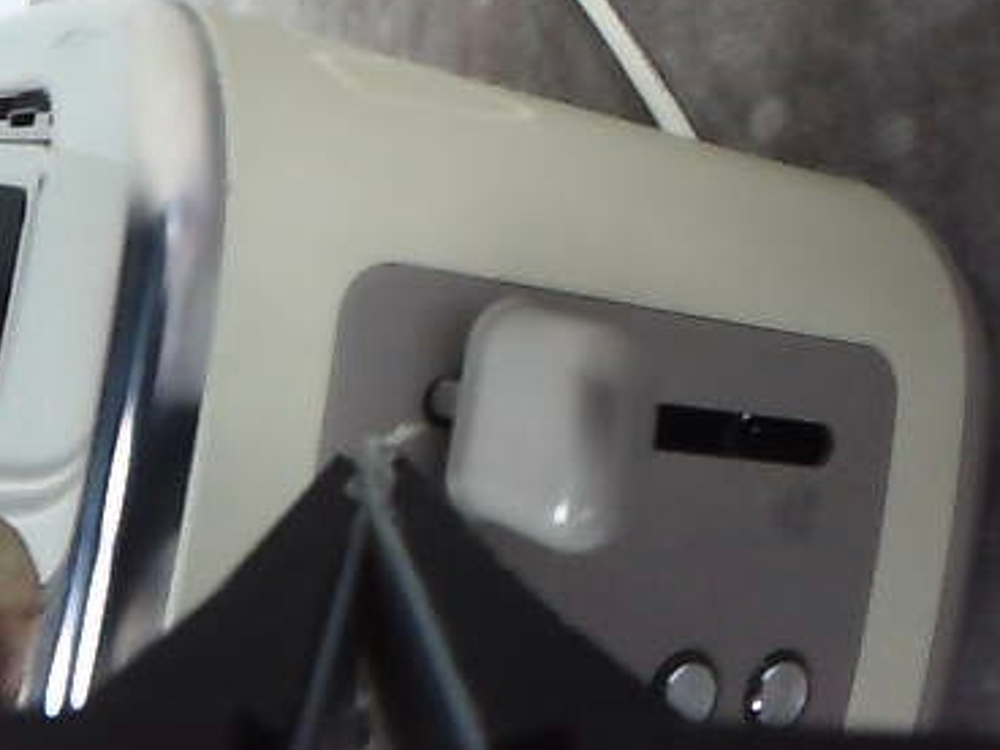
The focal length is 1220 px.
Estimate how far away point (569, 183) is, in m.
0.193
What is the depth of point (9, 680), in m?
0.170
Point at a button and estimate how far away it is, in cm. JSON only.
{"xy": [547, 422], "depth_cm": 16.1}
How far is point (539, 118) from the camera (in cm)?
19.9
